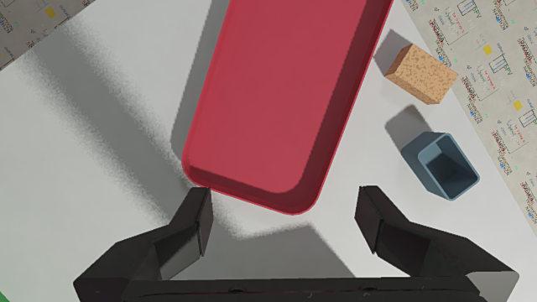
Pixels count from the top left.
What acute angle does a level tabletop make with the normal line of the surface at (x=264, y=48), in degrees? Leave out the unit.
90
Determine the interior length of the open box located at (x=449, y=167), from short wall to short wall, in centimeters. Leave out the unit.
7.5
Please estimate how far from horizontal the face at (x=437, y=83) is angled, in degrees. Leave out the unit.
0
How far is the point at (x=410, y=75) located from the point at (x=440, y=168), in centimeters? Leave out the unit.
14.2
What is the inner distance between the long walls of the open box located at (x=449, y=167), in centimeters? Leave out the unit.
4.5
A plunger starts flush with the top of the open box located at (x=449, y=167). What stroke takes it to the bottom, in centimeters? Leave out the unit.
3.8
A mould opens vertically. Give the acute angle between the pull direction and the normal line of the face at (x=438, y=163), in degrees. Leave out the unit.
0
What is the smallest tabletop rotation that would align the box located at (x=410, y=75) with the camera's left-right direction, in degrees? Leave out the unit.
31
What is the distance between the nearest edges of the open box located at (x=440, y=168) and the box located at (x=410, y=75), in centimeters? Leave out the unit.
3.7
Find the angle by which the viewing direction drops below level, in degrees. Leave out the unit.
83
